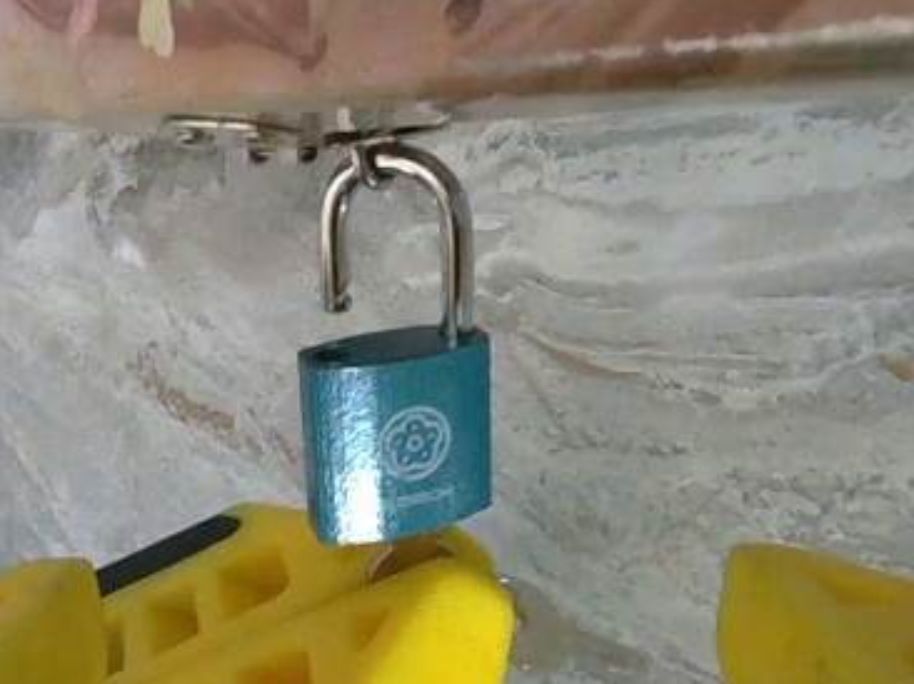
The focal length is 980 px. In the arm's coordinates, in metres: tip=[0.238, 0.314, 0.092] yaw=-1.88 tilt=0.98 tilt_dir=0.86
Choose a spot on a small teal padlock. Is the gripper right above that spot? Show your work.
Small teal padlock: at (400, 395)
Spot straight below the gripper: (838, 441)
Gap right in the picture ≈ -0.023 m
Gap up in the picture ≈ 0.013 m
Picture right, in the arm's axes = (cos(yaw), sin(yaw)) = (cos(-1.88), sin(-1.88)) = (-0.304, -0.953)
Picture up, in the arm's axes = (-sin(yaw), cos(yaw)) = (0.953, -0.304)
Move = gap right * picture right + gap up * picture up = -0.023 * (-0.304, -0.953) + 0.013 * (0.953, -0.304) = (0.019, 0.018) m
Target = tip + move = (0.238, 0.314) + (0.019, 0.018) = (0.257, 0.332) m
Distance to move = sqrt(0.019^2 + 0.018^2) = 0.026 m
Lined up (within 0.02 m)? 0.026 >= 0.02, so no
